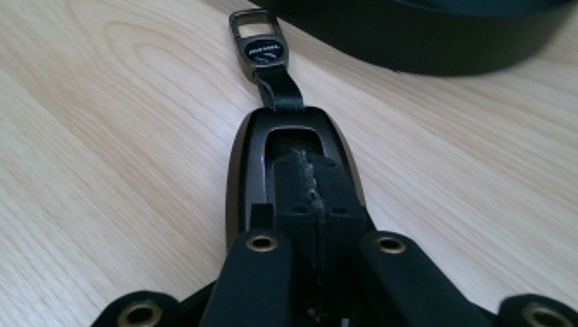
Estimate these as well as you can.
Q: Find the depth of the spot at (45,207). Use cm.
A: 11.6 cm.
Q: Looking at this photo, is the spot at (367,19) or the spot at (535,2) farther from where the picture was taken?
A: The spot at (535,2).
Q: Give the depth of the spot at (222,35) relative to the camera. Use cm.
A: 16.8 cm.
